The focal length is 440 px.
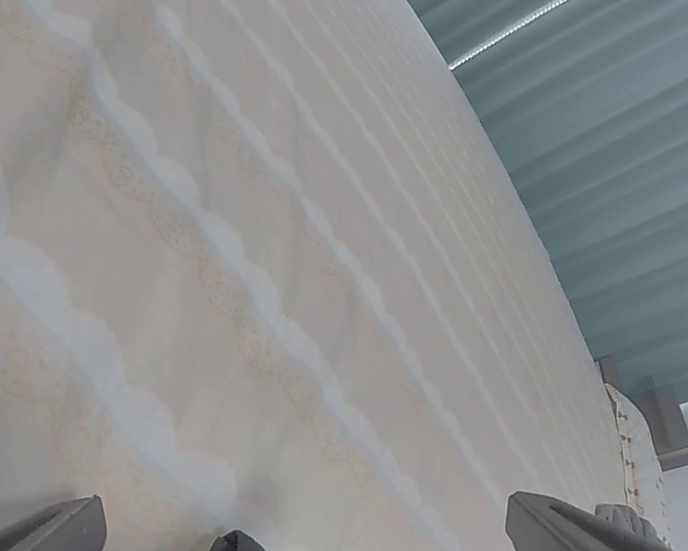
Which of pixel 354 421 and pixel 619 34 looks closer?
pixel 354 421

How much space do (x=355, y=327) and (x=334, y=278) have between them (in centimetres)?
3.0

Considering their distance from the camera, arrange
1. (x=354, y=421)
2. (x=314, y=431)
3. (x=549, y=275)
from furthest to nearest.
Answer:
(x=549, y=275), (x=354, y=421), (x=314, y=431)

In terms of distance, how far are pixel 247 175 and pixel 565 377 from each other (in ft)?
2.500

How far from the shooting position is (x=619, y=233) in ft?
4.821

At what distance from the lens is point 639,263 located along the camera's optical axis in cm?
149.6

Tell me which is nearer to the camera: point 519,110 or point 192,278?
point 192,278

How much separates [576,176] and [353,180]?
1390 millimetres

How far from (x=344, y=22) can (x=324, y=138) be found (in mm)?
278

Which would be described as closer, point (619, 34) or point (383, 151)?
point (383, 151)

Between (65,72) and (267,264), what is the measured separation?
0.120m

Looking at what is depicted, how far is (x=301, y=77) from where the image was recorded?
0.320 metres

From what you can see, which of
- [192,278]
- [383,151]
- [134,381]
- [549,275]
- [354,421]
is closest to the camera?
[134,381]

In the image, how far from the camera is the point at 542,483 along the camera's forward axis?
0.435 metres

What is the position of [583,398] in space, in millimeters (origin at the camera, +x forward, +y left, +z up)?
(896, -534, -267)

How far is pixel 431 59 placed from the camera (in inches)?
37.11

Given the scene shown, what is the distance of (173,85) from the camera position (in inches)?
7.76

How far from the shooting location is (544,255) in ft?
3.857

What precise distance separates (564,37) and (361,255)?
4.552 ft

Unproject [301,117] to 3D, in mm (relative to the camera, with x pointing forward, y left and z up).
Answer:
(296, 28, 110)

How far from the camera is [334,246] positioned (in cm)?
25.9

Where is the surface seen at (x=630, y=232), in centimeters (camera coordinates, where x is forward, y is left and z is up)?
(145.8, -104.2, 15.9)

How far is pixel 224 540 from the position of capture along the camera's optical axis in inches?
5.01
